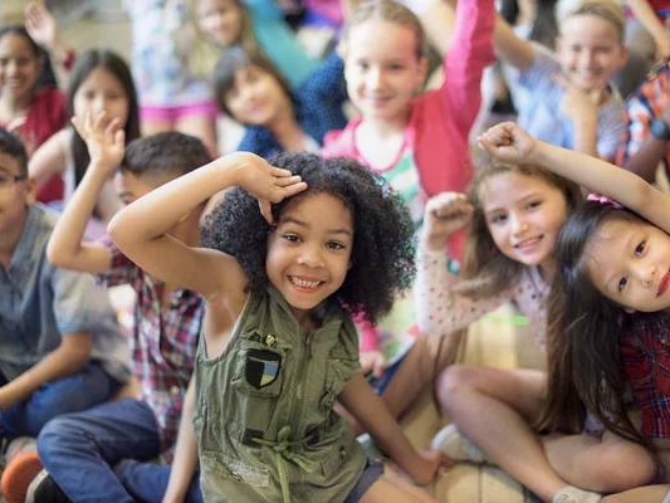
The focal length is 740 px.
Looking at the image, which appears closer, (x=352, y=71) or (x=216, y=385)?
(x=216, y=385)

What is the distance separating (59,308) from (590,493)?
1027 mm

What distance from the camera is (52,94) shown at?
7.03 feet

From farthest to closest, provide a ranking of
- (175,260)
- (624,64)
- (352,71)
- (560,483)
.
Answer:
(624,64) → (352,71) → (560,483) → (175,260)

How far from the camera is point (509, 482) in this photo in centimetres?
136

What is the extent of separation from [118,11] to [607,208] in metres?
3.49

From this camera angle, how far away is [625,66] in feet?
7.12

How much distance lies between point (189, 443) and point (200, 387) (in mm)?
157

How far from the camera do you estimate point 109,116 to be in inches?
73.5

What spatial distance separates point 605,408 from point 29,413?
3.53 ft

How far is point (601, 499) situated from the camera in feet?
4.02

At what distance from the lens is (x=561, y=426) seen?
139cm

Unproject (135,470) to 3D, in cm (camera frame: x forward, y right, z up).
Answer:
(132, -36, -39)

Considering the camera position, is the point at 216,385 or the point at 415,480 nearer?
the point at 216,385

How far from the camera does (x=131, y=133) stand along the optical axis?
6.19 feet

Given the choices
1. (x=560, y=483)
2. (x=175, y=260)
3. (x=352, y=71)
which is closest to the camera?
(x=175, y=260)

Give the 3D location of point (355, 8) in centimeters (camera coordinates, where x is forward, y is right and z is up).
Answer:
(226, 6, 74)

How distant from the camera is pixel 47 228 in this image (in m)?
1.45

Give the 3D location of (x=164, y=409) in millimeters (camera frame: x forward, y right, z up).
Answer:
(1405, -326, -301)

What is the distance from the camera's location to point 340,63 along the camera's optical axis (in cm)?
206

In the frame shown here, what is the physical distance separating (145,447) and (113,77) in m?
0.99

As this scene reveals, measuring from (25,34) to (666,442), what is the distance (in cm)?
190

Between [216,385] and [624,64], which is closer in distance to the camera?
[216,385]
